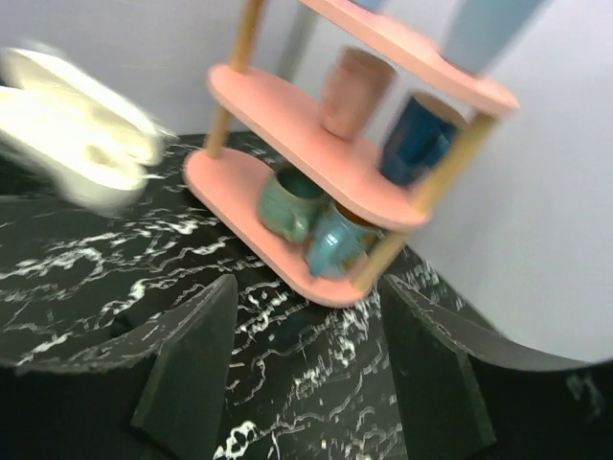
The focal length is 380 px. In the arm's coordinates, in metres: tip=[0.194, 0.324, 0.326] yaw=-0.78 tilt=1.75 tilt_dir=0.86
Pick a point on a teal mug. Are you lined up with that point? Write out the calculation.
Teal mug: pixel (292, 200)
Spot straight below the gripper: below the picture
Gap right in the picture ≈ 0.046 m
Gap up in the picture ≈ 0.355 m
Picture right, in the arm's axes = (cos(yaw), sin(yaw)) = (cos(-0.78), sin(-0.78)) = (0.711, -0.703)
Picture up, in the arm's axes = (-sin(yaw), cos(yaw)) = (0.703, 0.711)
Move = gap right × picture right + gap up × picture up = 0.046 × (0.711, -0.703) + 0.355 × (0.703, 0.711) = (0.282, 0.220) m
New position = tip + move = (0.194, 0.324) + (0.282, 0.220) = (0.476, 0.544) m
Length of the move = √(0.282² + 0.220²) = 0.358 m
Lined up (within 0.02 m)? 0.358 ≥ 0.02, so no
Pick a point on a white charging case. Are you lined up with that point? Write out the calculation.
White charging case: pixel (81, 131)
Spot straight below the gripper: below the picture
Gap right in the picture ≈ -0.102 m
Gap up in the picture ≈ 0.042 m
Picture right, in the arm's axes = (cos(yaw), sin(yaw)) = (cos(-0.78), sin(-0.78)) = (0.711, -0.703)
Picture up, in the arm's axes = (-sin(yaw), cos(yaw)) = (0.703, 0.711)
Move = gap right × picture right + gap up × picture up = -0.102 × (0.711, -0.703) + 0.042 × (0.703, 0.711) = (-0.043, 0.102) m
New position = tip + move = (0.194, 0.324) + (-0.043, 0.102) = (0.151, 0.426) m
Length of the move = √((-0.043)² + 0.102²) = 0.111 m
Lined up (within 0.02 m)? 0.111 ≥ 0.02, so no
